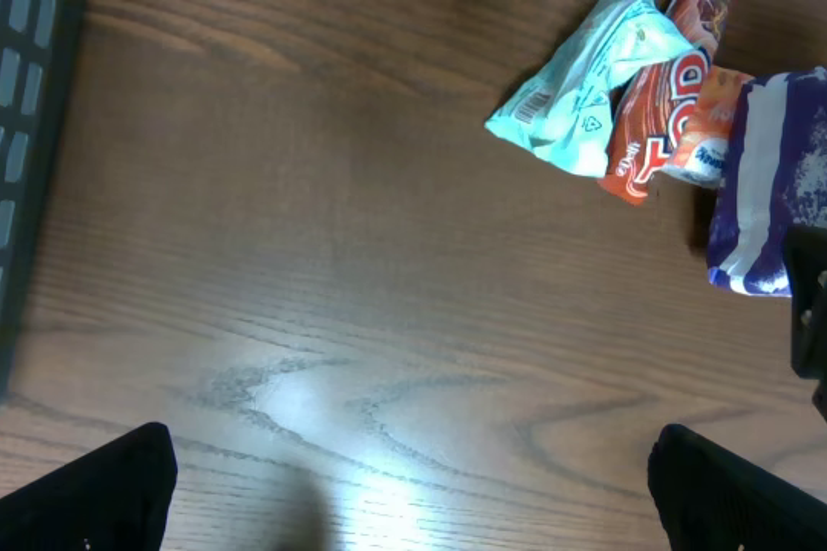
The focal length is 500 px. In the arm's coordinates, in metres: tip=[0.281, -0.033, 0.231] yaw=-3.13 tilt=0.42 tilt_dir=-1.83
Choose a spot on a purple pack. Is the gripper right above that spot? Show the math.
Purple pack: pixel (810, 170)
Going straight down, the gripper lands at: (366, 306)
Gap right in the picture: about 0.247 m
Gap up in the picture: about 0.086 m
Picture right, in the arm's axes = (cos(yaw), sin(yaw)) = (cos(-3.13), sin(-3.13)) = (-1.000, -0.012)
Picture up, in the arm's axes = (-sin(yaw), cos(yaw)) = (0.012, -1.000)
Move = gap right * picture right + gap up * picture up = 0.247 * (-1.000, -0.012) + 0.086 * (0.012, -1.000) = (-0.246, -0.089) m
New position = tip + move = (0.281, -0.033) + (-0.246, -0.089) = (0.035, -0.122) m
Length of the move = sqrt((-0.246)^2 + (-0.089)^2) = 0.262 m
Lined up (within 0.02 m)? 0.262 >= 0.02, so no
